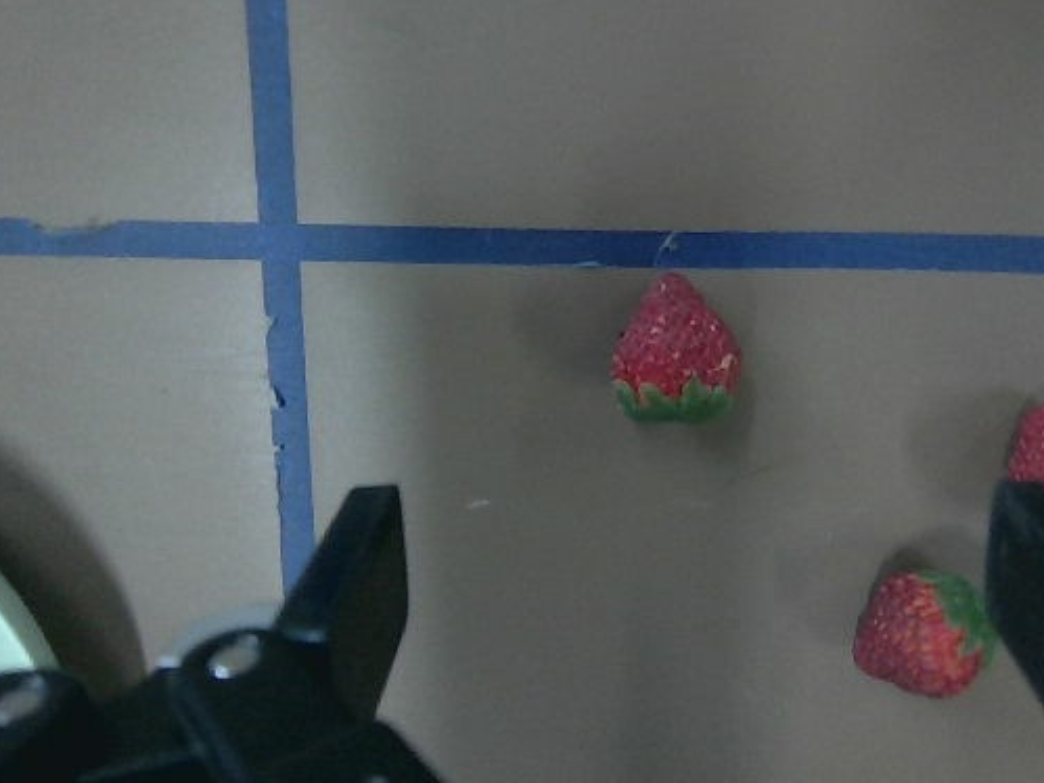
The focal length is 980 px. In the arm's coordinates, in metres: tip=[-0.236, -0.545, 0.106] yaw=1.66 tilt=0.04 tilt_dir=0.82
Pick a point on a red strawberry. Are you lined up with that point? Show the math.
Red strawberry: at (678, 359)
Spot straight below the gripper: (672, 373)
Offset right in the picture ≈ 0.001 m
Offset up in the picture ≈ 0.003 m
Picture right, in the arm's axes = (cos(yaw), sin(yaw)) = (cos(1.66), sin(1.66)) = (-0.089, 0.996)
Picture up, in the arm's axes = (-sin(yaw), cos(yaw)) = (-0.996, -0.089)
Move = offset right × picture right + offset up × picture up = 0.001 × (-0.089, 0.996) + 0.003 × (-0.996, -0.089) = (-0.003, 0.001) m
Goal = tip + move = (-0.236, -0.545) + (-0.003, 0.001) = (-0.239, -0.544) m
Distance to move = √((-0.003)² + 0.001²) = 0.003 m
Lined up (within 0.02 m)? 0.003 < 0.02, so yes
